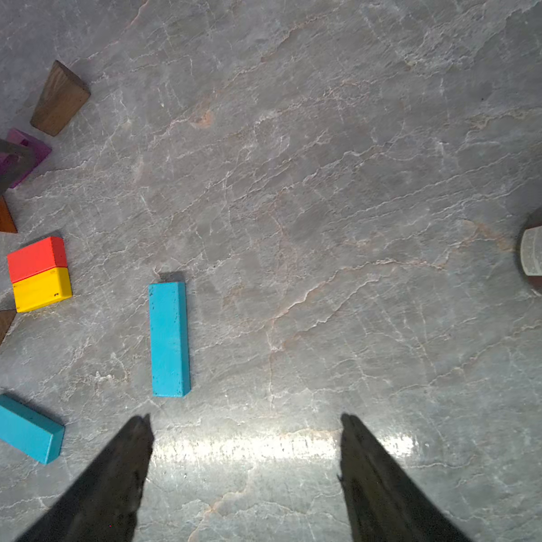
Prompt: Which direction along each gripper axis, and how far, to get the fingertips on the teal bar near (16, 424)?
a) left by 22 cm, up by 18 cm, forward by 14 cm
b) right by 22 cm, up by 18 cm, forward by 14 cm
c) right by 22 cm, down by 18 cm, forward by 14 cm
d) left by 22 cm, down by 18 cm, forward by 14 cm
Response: d

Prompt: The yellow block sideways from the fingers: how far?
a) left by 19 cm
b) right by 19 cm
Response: a

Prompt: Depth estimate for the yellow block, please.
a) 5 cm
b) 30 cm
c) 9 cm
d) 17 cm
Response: b

